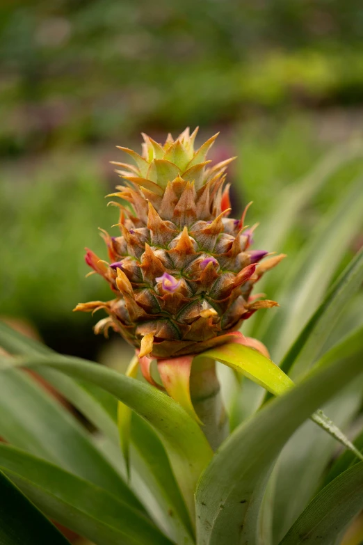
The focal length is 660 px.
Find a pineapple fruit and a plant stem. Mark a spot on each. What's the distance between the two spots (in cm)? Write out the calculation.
Pineapple fruit: pixel (176, 254), depth ≈ 31.8 cm
Plant stem: pixel (208, 401), depth ≈ 34.4 cm
Difference across the image ≈ 7.7 cm
Depth difference = 34.4 − 31.8 = 2.6 cm
Total distance = √(difference across the image² + depth difference²) = √(7.7² + 2.6²) = 8.1 cm
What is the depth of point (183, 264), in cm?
31.9
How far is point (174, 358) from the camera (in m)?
0.328
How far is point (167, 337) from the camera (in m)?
0.319
